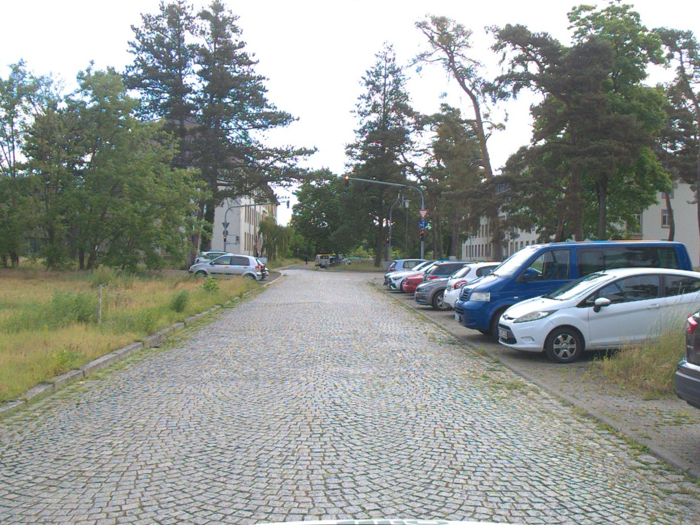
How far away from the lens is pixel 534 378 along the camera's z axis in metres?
9.84

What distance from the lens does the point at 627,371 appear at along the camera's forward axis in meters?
9.87

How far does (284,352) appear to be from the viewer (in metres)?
11.3

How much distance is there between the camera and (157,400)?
7.68m

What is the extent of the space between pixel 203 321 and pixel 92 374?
816cm

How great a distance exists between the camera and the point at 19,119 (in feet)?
121

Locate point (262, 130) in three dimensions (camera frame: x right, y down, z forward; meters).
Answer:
(-7.12, -10.31, 57.79)

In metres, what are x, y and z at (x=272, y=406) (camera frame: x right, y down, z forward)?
(-0.79, 1.40, 7.21)

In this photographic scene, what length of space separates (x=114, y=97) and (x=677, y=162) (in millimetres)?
54604

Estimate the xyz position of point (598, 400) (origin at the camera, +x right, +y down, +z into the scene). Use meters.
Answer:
(2.90, 1.54, 8.23)

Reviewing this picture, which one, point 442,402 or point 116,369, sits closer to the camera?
point 442,402

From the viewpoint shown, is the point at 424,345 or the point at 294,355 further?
the point at 424,345

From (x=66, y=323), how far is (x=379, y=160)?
219 feet

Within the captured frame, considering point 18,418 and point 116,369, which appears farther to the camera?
point 116,369

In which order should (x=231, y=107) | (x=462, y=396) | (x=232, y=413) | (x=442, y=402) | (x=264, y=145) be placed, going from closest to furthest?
(x=232, y=413)
(x=442, y=402)
(x=462, y=396)
(x=231, y=107)
(x=264, y=145)

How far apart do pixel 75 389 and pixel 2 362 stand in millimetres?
1643

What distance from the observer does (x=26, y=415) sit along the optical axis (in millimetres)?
7134

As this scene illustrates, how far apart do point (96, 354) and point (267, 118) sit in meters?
47.9

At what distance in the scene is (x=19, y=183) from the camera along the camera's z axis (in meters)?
32.1

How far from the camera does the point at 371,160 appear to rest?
79570mm

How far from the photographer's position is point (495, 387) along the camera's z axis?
9.06 m

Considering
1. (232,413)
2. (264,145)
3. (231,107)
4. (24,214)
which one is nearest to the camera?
(232,413)

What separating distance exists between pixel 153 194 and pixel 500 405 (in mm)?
29039
